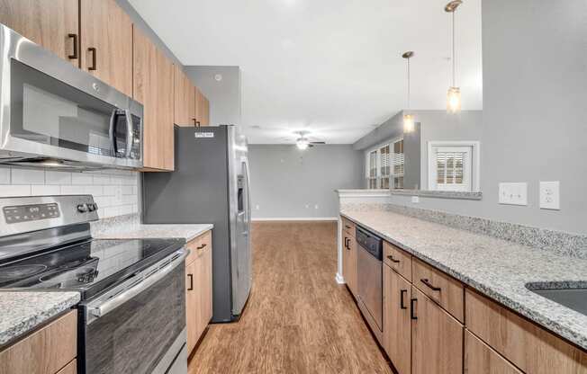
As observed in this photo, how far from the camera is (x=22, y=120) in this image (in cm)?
84

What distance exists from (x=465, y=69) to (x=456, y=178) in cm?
223

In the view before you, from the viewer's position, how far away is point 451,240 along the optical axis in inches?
55.1

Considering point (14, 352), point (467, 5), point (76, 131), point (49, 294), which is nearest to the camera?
point (14, 352)

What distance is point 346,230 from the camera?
279 centimetres

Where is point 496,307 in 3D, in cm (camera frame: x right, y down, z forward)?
(62, 36, 75)

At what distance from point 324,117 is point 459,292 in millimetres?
4952

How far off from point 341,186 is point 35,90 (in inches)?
325

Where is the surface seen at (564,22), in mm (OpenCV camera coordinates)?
(1180, -721, 1085)

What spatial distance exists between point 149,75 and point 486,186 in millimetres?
2300

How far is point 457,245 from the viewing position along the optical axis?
1275 millimetres

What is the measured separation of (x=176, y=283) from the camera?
1.37 meters

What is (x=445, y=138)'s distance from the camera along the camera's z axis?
4.93m

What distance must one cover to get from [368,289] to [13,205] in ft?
7.14

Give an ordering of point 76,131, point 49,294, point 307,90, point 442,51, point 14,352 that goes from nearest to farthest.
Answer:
point 14,352
point 49,294
point 76,131
point 442,51
point 307,90

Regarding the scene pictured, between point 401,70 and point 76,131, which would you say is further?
point 401,70

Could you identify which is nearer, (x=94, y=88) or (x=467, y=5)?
(x=94, y=88)

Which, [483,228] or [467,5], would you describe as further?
[467,5]

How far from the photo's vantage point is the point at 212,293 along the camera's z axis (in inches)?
83.2

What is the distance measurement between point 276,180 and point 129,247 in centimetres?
733

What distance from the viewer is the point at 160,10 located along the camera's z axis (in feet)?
6.89

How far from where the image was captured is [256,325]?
215cm

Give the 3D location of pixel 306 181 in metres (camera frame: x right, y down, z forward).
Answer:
(0.46, -0.20, 8.68)
